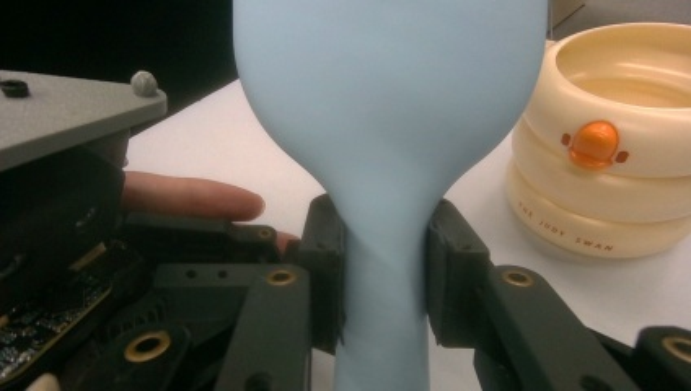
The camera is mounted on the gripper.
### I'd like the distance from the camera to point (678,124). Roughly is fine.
Looks like 14 centimeters.

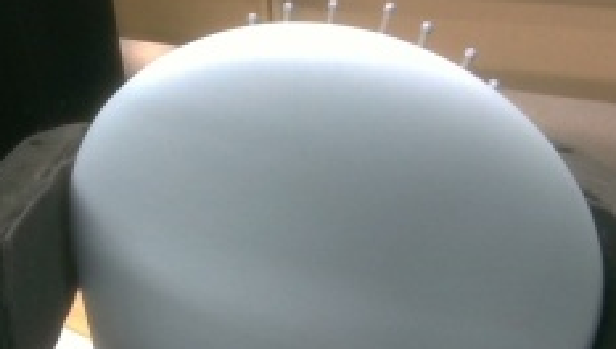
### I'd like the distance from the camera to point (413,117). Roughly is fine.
Looks like 7 centimeters.

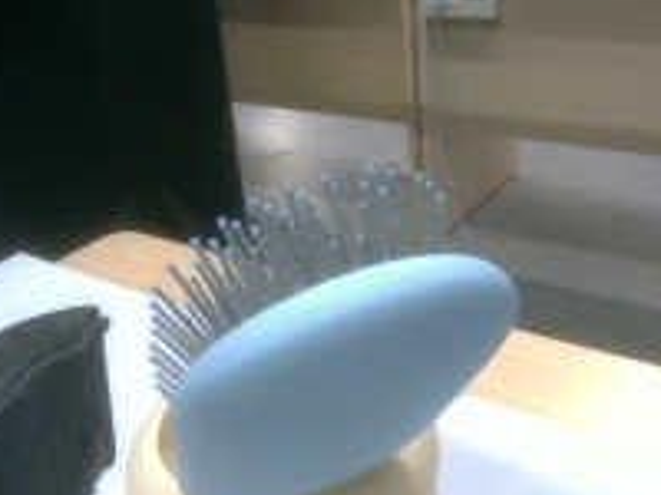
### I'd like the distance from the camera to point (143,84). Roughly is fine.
Looks like 148 centimeters.

